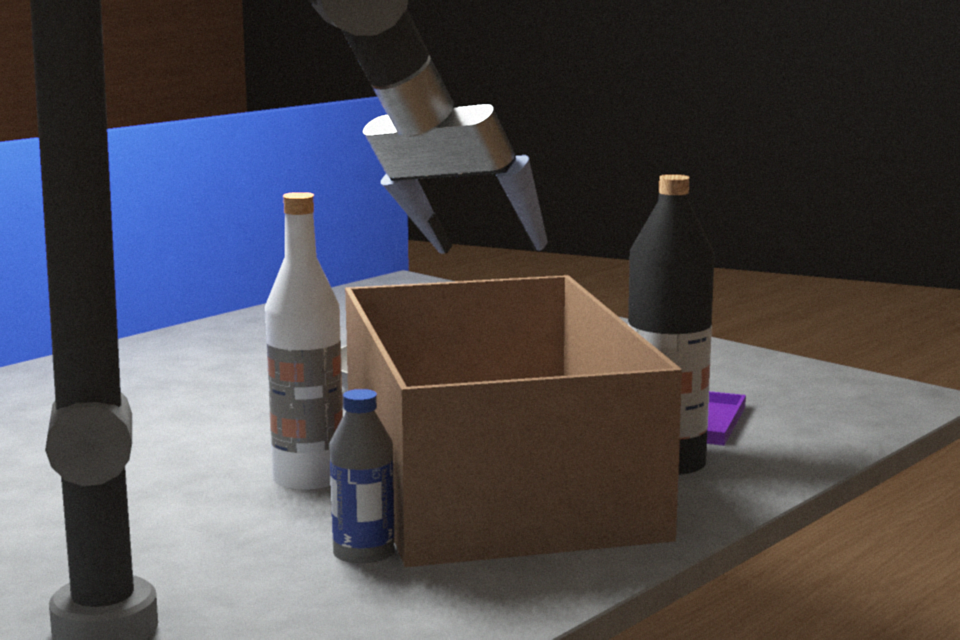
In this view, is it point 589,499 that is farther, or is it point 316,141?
point 316,141

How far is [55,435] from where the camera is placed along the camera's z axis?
1.129 m

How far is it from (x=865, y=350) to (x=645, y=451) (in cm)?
292.2

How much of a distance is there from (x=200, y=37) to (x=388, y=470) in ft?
14.156

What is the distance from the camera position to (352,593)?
1.285 meters

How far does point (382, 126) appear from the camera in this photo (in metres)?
1.162

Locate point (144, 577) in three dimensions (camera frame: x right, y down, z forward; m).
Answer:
(-0.301, 0.231, 1.318)

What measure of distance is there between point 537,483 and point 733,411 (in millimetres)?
440

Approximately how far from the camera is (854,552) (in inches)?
110.72

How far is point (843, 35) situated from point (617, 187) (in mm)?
932

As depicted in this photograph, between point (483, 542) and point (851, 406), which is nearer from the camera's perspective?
point (483, 542)

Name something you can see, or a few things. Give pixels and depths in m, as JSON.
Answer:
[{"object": "bottle", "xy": [677, 305], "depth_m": 1.508}]

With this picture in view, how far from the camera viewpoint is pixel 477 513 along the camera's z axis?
133.9cm

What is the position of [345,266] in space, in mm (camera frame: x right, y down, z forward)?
(-217, -86, 2372)

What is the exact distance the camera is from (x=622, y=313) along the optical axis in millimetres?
4526

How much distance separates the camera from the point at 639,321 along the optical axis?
5.022 feet

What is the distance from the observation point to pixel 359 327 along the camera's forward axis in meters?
1.548
